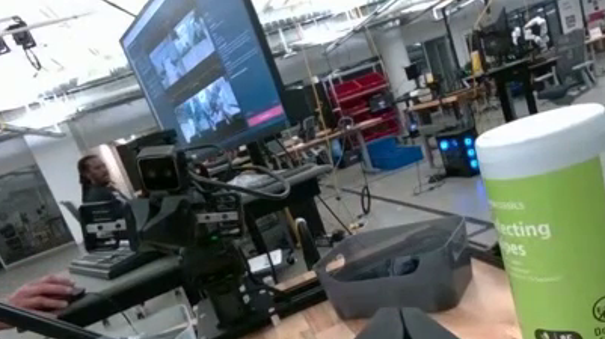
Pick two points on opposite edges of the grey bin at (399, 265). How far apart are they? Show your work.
Actual span ≈ 20.3 cm
Opposite edges: (323, 285), (469, 259)
Span in pixels = √((469 - 323)² + (285 - 259)²) = 148 px
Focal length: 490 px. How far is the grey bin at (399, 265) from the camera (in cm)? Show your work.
Distance = focal length · actual span / span in pixels = 490 · 20.3 / 148 = 67.2 cm
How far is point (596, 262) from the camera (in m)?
0.396
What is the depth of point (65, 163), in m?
4.918
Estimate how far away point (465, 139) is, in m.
4.934
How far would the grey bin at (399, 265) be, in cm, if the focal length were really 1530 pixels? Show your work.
Distance = focal length · actual span / span in pixels = 1530 · 20.3 / 148 = 209.9 cm
